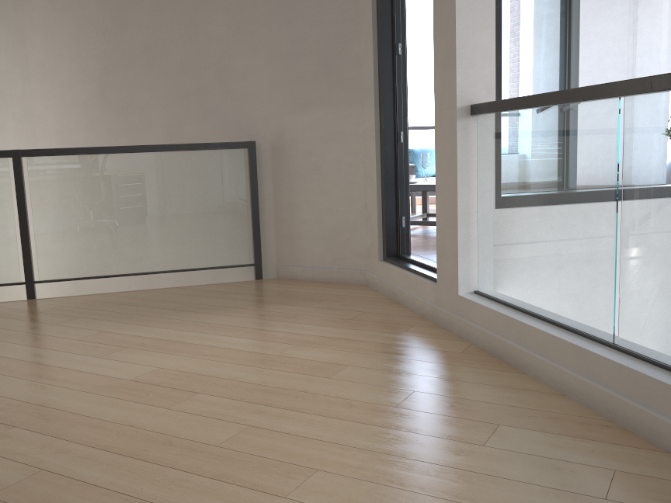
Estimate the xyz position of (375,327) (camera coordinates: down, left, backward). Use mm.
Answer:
(392, -207, -3571)

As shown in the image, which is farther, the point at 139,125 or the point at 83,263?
the point at 139,125

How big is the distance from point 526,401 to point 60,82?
4.97m

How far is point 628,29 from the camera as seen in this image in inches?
142

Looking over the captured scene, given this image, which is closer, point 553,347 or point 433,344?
point 553,347

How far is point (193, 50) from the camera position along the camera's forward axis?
5.13m

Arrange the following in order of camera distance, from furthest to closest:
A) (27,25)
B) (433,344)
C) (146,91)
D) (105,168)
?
(27,25) > (146,91) > (105,168) > (433,344)

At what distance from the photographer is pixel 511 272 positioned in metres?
3.04

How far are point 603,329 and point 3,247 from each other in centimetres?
379

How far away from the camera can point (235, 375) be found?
2.87m

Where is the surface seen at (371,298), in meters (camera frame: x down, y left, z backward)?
(0.29, -0.22, -4.26)

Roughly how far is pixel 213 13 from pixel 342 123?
1338mm

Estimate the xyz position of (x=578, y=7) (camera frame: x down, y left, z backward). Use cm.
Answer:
(-123, -122, -351)

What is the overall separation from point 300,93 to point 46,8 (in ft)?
8.73

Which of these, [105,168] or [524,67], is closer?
[524,67]

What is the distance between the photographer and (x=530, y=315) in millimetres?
2892

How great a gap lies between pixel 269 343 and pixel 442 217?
1063mm

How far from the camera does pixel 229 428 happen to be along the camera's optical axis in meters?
2.31

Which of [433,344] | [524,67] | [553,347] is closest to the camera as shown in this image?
[553,347]

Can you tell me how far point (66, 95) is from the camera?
19.2 ft

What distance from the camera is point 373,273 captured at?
4.55 metres

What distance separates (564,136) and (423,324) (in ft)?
4.44

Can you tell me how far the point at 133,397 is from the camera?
8.66ft
